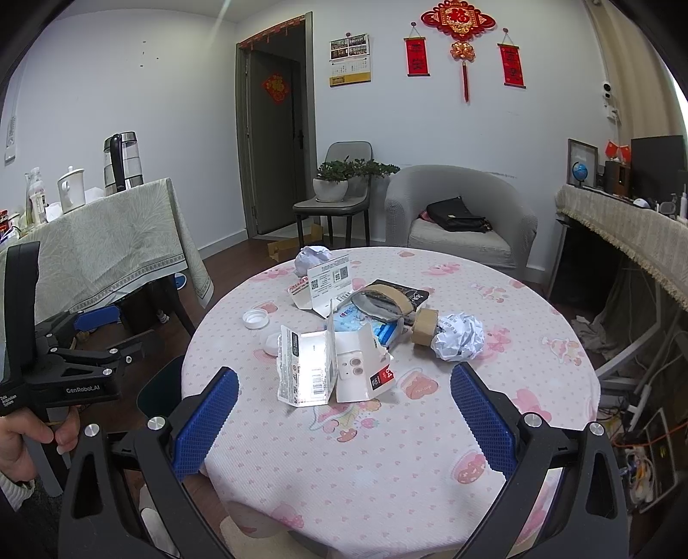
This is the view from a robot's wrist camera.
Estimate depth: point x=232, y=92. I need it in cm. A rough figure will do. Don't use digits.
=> One hundred eighty centimetres
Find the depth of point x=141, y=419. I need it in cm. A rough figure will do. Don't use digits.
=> Sixty-six centimetres
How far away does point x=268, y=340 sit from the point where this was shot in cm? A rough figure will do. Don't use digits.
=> Twenty-seven centimetres
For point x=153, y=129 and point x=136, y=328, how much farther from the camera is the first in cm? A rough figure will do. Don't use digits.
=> Twenty-three centimetres
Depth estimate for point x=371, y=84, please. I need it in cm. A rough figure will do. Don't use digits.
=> One hundred thirty-nine centimetres
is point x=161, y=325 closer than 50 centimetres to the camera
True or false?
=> False
